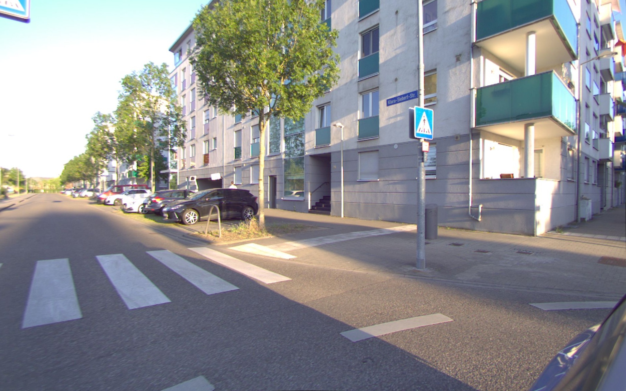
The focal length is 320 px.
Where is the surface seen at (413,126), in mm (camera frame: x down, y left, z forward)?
(-1254, -2092, 6488)

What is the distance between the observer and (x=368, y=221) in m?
13.8

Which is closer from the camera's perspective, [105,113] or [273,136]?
[273,136]

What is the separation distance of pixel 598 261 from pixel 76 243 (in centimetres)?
1264

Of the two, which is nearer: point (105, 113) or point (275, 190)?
point (275, 190)

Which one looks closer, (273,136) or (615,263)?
(615,263)

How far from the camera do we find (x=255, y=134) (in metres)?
23.8

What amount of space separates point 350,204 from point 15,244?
1247cm

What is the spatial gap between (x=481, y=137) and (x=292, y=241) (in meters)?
7.53

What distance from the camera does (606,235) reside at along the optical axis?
10033 mm

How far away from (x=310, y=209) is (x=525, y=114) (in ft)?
37.6

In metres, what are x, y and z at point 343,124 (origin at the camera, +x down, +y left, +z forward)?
(-3.23, -1.76, 16.26)

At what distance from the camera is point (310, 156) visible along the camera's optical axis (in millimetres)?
18736

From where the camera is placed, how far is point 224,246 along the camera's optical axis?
29.0 ft

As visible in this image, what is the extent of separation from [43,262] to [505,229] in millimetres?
12543

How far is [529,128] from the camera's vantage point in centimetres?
1026

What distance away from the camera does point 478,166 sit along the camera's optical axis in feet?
37.4

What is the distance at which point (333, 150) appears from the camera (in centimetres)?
1715

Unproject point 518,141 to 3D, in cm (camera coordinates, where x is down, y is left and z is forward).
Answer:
(-201, -868, 1341)

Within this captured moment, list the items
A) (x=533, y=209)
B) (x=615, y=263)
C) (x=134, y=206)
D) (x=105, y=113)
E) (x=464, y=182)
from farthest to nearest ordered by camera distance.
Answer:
(x=105, y=113), (x=134, y=206), (x=464, y=182), (x=533, y=209), (x=615, y=263)

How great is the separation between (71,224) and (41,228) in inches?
56.5

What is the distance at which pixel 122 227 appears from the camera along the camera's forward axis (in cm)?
1267

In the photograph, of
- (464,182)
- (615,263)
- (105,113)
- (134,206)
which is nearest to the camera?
(615,263)
